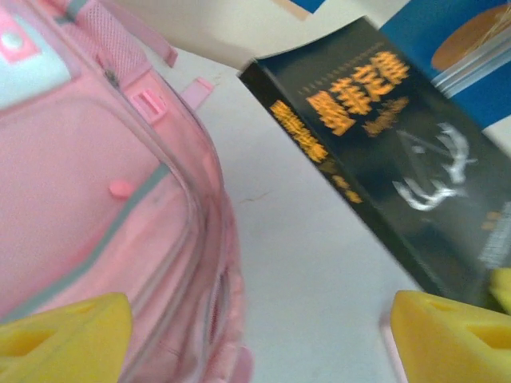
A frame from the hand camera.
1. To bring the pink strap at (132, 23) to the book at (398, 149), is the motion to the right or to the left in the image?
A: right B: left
A: right
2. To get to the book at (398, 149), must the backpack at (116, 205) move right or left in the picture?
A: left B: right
B: right
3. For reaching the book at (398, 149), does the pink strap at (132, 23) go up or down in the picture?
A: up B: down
B: down
